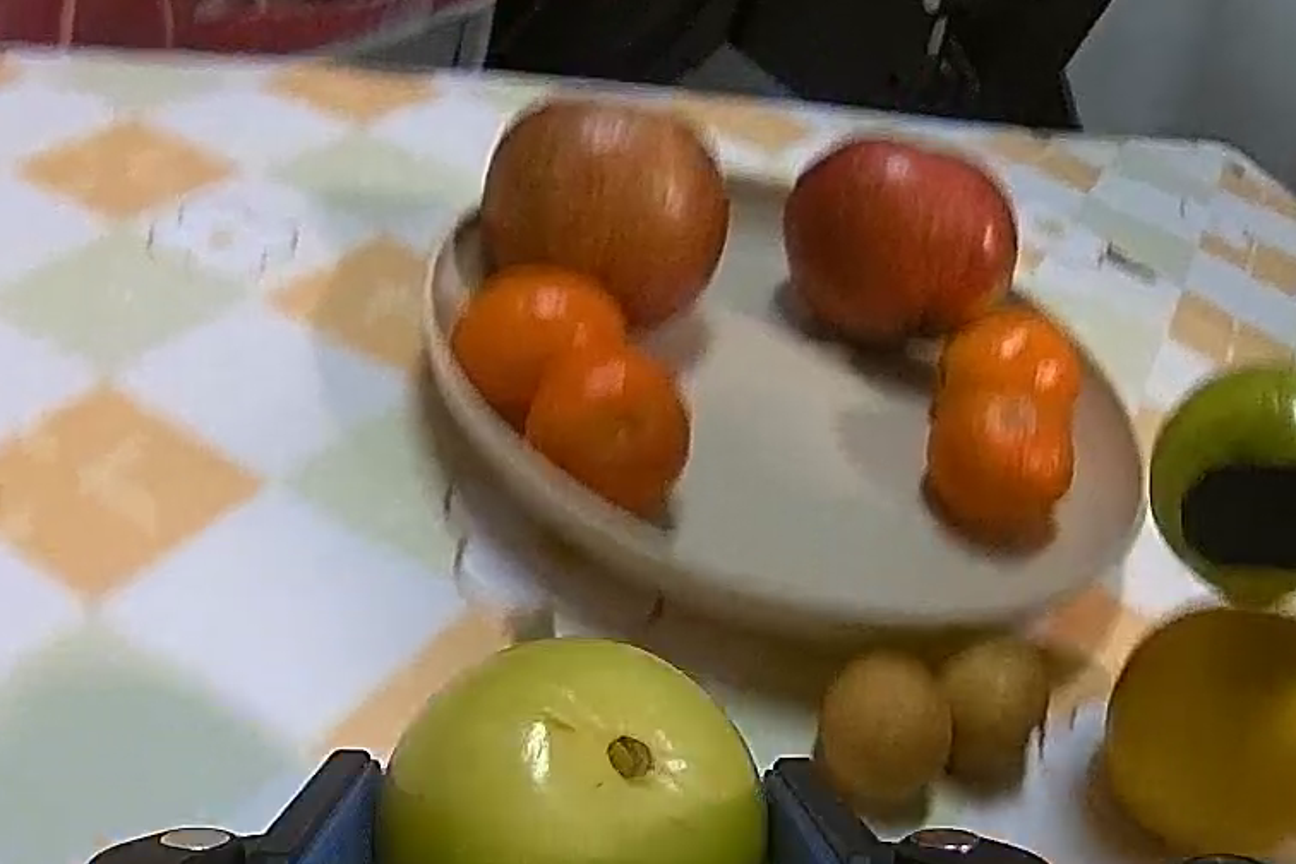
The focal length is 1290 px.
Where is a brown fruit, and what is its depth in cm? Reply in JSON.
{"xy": [612, 191], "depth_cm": 31.6}
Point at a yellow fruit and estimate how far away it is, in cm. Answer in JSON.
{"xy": [1242, 726], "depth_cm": 22.4}
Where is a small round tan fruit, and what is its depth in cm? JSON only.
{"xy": [880, 717], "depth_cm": 24.0}
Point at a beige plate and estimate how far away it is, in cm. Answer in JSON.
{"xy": [804, 523], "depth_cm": 30.6}
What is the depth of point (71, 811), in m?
0.211
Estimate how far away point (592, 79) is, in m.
1.456
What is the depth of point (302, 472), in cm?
29.2
